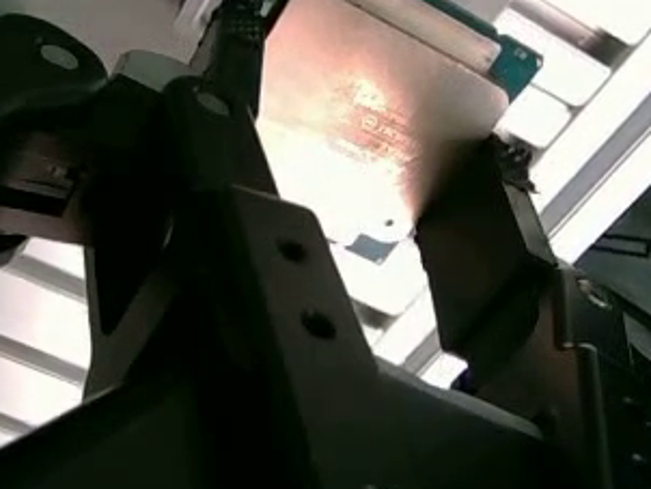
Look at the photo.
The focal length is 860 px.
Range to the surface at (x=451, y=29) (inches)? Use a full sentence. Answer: Measured from the camera, the surface at (x=451, y=29) is 5.4 in away.
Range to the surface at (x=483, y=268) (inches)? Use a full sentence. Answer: Measured from the camera, the surface at (x=483, y=268) is 5.4 in away.
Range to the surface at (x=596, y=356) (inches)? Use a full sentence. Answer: Measured from the camera, the surface at (x=596, y=356) is 4.0 in away.
